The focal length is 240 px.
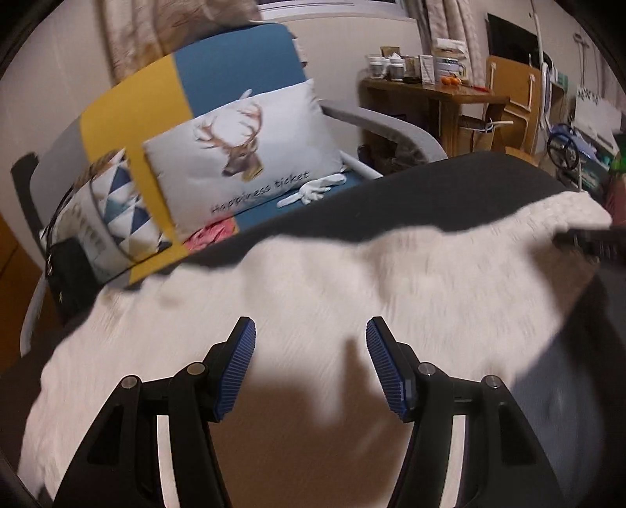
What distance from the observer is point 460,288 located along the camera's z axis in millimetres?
147

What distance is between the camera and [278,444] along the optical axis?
10.8 cm

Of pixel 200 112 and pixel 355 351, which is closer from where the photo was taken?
pixel 355 351

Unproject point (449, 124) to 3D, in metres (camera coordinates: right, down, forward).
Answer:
(0.501, -0.488, 0.650)

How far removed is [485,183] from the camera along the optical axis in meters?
0.23

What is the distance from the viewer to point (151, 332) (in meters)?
0.17

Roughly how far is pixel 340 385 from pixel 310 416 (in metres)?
0.03

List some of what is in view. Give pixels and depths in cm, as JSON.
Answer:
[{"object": "white garment", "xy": [352, 272], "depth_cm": 17.8}]

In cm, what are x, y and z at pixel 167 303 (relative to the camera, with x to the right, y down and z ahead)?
(-12.8, 3.8, 19.0)

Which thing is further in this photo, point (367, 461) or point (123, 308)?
point (123, 308)

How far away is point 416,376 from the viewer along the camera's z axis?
7.2 cm

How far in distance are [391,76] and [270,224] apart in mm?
994

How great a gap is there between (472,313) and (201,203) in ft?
1.99

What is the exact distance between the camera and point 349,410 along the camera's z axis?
11.5 cm

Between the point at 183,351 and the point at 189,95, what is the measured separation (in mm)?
706

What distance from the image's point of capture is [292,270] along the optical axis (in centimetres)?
18.6

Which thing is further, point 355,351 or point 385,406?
point 355,351

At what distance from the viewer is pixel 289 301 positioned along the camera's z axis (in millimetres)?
170
